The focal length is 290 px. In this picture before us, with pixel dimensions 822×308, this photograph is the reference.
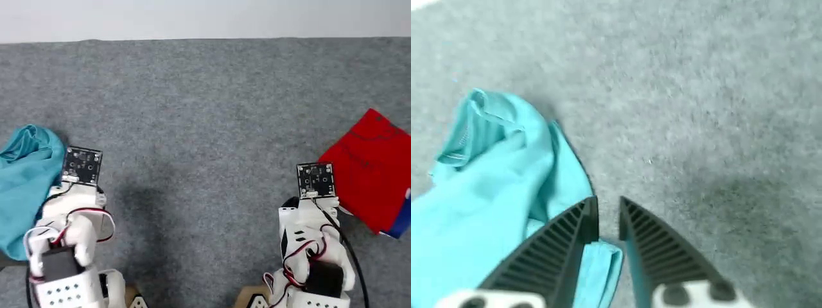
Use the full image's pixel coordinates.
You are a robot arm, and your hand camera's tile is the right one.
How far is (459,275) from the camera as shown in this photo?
223 millimetres

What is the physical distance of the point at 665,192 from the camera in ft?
0.74

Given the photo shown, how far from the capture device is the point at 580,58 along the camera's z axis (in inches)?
11.81

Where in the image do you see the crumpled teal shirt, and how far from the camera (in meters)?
(495,193), 0.236 meters

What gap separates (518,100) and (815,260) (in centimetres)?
25.3

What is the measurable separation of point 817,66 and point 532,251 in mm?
249

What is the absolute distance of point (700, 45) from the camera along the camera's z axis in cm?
26.4

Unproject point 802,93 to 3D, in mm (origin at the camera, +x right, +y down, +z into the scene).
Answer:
(143, -47, 222)

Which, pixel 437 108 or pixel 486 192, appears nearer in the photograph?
pixel 486 192

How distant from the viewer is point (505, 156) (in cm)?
24.3

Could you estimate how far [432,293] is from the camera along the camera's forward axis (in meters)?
0.22

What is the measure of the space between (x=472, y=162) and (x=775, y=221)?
0.808 ft

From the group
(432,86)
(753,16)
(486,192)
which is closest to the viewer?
(486,192)

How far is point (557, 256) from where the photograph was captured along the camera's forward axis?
9.3 centimetres

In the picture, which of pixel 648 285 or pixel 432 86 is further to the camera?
pixel 432 86

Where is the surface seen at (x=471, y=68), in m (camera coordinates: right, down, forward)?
(-0.172, -0.102, 0.346)

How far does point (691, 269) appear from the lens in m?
0.08

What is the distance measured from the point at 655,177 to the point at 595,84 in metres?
0.11
